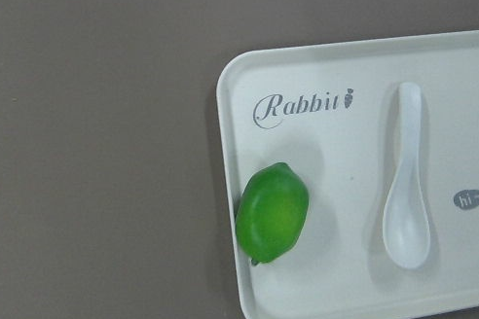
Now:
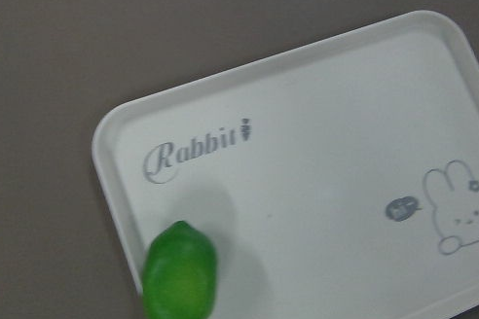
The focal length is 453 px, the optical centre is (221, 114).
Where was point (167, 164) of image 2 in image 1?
[274, 113]
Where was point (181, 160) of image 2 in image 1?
[287, 113]
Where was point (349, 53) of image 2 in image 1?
[452, 51]
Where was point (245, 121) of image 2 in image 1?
[350, 90]
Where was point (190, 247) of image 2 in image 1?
[293, 185]
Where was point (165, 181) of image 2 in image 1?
[268, 127]
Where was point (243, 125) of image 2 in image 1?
[347, 94]
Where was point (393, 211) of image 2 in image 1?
[461, 200]
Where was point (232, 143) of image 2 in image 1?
[333, 107]
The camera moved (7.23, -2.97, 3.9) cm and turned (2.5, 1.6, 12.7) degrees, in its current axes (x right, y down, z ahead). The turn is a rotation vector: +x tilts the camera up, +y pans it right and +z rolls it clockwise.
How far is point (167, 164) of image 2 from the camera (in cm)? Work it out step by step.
In image 1: (274, 113)
Lens distortion: small
Corrected for the turn = (274, 113) rotated by (-2.5, -1.6, -12.7) degrees = (262, 122)
Disparity in x = 262 - 167 = 95 px
Pixels from centre = 262 - 221 = 41 px
Depth = (focal length · move right - pixels from centre · move ahead) / disparity = (453 · 7.23 - 41 · 3.9) / 95 = (3275.19 - 159.9) / 95 = 3115.29 / 95 = 32.8 cm
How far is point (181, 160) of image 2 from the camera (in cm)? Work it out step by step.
In image 1: (287, 113)
Lens distortion: small
Corrected for the turn = (287, 113) rotated by (-2.5, -1.6, -12.7) degrees = (275, 120)
Disparity in x = 275 - 181 = 94 px
Pixels from centre = 275 - 221 = 54 px
Depth = (focal length · move right - pixels from centre · move ahead) / disparity = (453 · 7.23 - 54 · 3.9) / 94 = (3275.19 - 210.6) / 94 = 3064.59 / 94 = 32.6 cm
